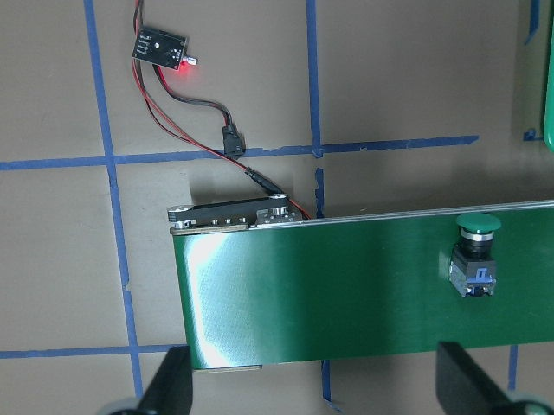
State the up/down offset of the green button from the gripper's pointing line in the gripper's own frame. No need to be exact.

Should be 2 cm up.

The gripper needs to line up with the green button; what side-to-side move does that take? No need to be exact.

18 cm to the right, more or less.

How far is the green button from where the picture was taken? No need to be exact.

Looks like 39 cm.

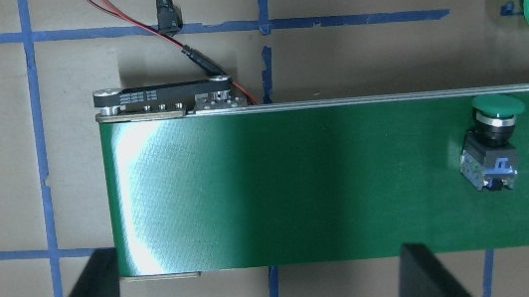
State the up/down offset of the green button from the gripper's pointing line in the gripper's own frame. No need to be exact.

Should be 2 cm up.

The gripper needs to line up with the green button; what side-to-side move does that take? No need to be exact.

22 cm to the right, more or less.

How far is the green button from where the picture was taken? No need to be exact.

Looks like 40 cm.

